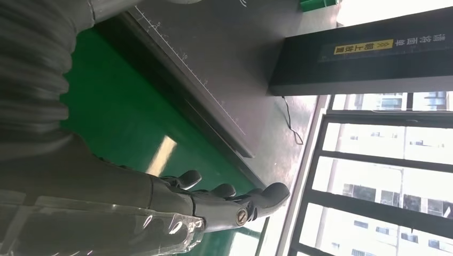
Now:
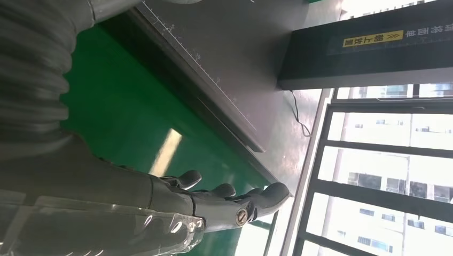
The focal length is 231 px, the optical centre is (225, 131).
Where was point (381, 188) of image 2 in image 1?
[375, 200]
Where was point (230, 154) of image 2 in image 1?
[219, 159]
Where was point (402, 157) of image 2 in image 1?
[396, 169]
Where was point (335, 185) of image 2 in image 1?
[329, 196]
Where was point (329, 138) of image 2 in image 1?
[324, 148]
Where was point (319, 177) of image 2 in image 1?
[313, 188]
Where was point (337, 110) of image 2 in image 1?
[333, 120]
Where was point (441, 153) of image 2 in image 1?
[434, 167]
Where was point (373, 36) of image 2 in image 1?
[364, 44]
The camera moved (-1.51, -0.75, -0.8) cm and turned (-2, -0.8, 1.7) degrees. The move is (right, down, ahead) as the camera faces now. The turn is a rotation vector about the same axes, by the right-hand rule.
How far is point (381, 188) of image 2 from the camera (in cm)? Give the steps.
In image 1: (375, 200)
Lens distortion: small
Without the rotation = (375, 200) rotated by (2, 0.8, -1.7) degrees = (380, 187)
Shift in x = 380 − 381 = -1 px, too small to triangulate
Estimated depth ≈ 287.8 cm
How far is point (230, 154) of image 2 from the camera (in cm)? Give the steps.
In image 1: (219, 159)
Lens distortion: small
Without the rotation = (219, 159) rotated by (2, 0.8, -1.7) degrees = (223, 151)
Shift in x = 223 − 230 = -7 px, too small to triangulate
Estimated depth ≈ 51.8 cm
